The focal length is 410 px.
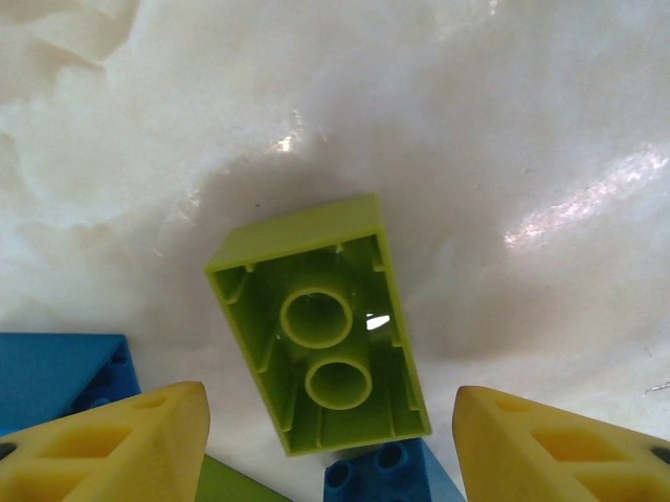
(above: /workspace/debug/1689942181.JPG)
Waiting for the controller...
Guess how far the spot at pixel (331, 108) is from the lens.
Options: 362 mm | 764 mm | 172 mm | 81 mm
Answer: 81 mm
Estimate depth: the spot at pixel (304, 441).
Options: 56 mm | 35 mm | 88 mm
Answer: 88 mm
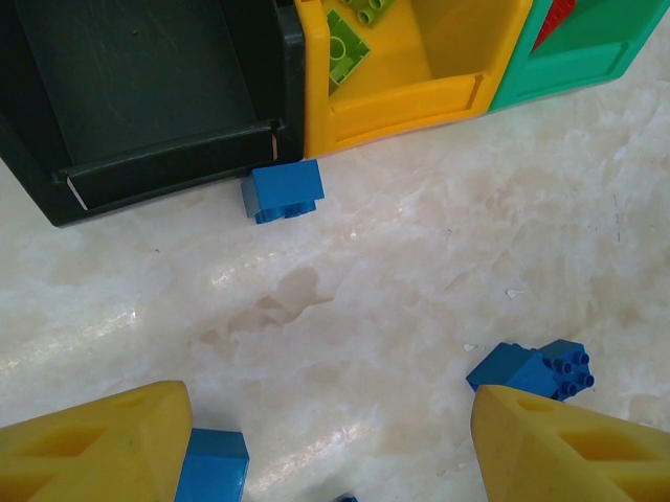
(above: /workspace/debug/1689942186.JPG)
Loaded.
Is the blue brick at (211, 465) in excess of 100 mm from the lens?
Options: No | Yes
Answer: Yes
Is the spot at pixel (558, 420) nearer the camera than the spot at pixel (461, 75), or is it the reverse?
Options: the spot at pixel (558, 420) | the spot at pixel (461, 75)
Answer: the spot at pixel (558, 420)
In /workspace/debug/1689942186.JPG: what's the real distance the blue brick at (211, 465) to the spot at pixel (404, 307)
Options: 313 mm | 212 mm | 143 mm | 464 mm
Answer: 143 mm
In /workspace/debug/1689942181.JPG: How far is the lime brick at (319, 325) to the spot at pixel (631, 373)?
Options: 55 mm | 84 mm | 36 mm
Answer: 84 mm
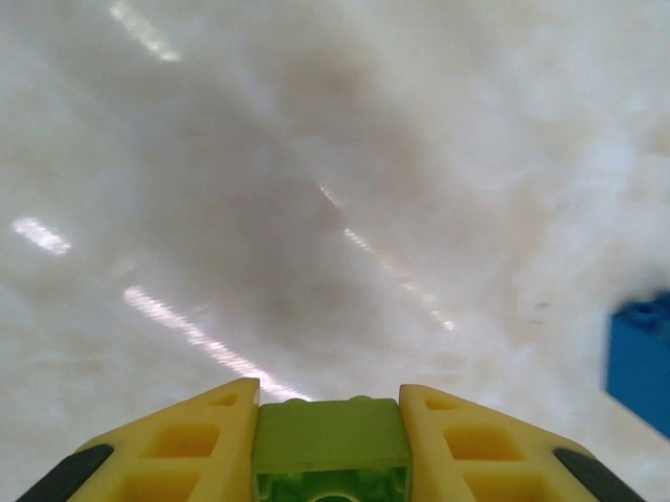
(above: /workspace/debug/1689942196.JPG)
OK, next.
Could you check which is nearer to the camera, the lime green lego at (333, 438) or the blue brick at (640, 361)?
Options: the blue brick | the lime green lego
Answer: the lime green lego
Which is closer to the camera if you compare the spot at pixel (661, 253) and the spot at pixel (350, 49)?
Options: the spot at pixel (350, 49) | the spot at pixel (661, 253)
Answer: the spot at pixel (350, 49)
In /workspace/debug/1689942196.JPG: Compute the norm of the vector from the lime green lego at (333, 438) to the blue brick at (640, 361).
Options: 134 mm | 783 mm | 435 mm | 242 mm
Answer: 134 mm
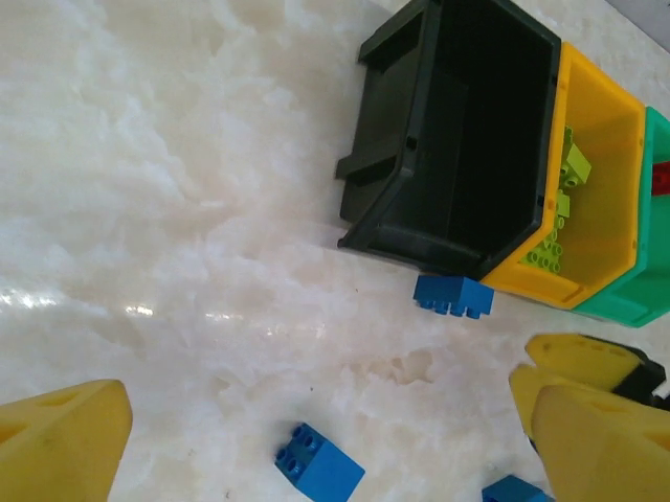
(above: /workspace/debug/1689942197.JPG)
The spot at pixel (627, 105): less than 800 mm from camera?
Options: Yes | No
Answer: Yes
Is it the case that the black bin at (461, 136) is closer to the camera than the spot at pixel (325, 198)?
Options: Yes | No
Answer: No
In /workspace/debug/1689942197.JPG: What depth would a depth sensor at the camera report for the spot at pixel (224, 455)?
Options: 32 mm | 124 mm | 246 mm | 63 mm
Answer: 246 mm
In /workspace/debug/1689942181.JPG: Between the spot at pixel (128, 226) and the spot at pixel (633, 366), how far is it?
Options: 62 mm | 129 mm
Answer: 129 mm
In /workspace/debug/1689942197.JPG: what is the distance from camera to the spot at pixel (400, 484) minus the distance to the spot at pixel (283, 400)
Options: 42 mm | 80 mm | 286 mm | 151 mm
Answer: 42 mm
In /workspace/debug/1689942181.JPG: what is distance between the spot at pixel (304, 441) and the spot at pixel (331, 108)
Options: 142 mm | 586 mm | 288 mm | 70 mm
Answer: 70 mm
